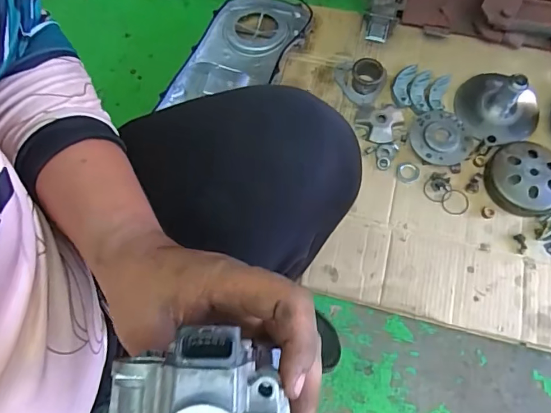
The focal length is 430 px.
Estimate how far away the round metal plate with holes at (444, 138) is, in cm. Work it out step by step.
Opposite edges: (408, 139), (472, 139)
Real size ≈ 11.7 cm
Apparent size = 472 − 408 = 64 px
Depth = focal length × real size ÷ apparent size = 430 × 11.7 ÷ 64 = 78.6 cm
